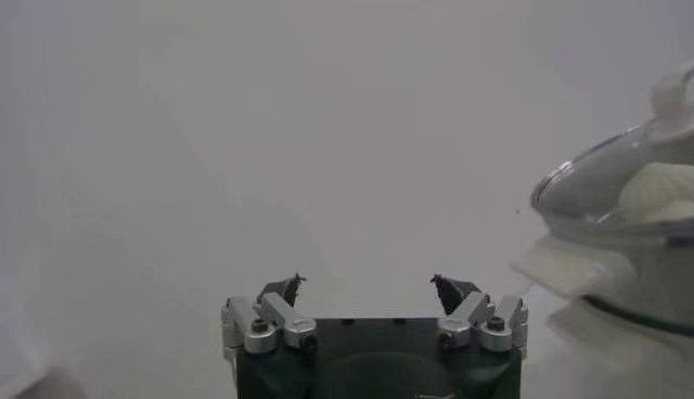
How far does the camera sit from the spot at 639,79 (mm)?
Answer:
604
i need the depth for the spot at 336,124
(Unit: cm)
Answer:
54.8
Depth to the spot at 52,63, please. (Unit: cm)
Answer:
48.7
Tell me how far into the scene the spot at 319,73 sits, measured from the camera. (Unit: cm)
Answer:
53.6
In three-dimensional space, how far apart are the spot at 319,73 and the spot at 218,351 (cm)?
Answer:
46.3
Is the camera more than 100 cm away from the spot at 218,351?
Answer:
no
